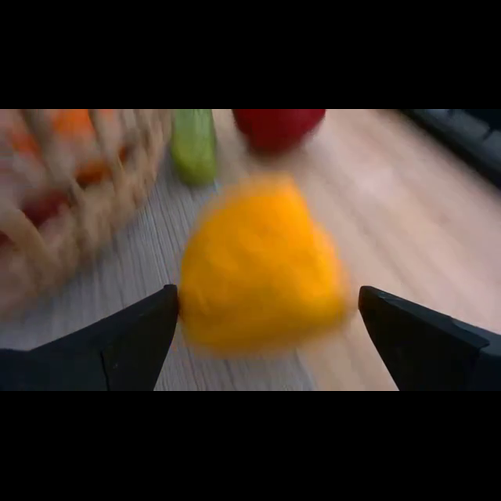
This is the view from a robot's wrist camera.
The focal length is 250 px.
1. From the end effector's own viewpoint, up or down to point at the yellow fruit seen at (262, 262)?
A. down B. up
B.
